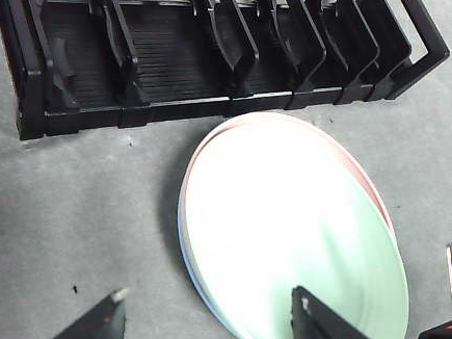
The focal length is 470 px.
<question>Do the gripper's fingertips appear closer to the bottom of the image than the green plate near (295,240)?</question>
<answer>yes</answer>
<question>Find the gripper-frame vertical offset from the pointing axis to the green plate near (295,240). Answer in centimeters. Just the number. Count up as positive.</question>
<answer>-11.1</answer>
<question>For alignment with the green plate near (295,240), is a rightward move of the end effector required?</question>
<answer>yes</answer>
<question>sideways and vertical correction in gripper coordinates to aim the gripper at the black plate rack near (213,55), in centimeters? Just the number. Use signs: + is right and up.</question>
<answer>(0.3, 3.5)</answer>
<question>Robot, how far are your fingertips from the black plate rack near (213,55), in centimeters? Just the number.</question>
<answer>34.4</answer>
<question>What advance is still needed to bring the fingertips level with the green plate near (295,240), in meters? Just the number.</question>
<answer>0.257</answer>
